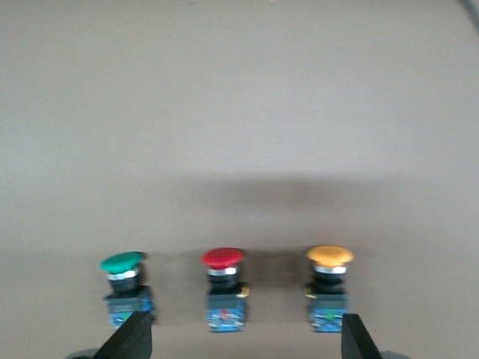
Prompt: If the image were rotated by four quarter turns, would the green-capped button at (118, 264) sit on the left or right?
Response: left

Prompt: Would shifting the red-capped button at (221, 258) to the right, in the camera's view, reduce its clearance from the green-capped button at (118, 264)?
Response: no

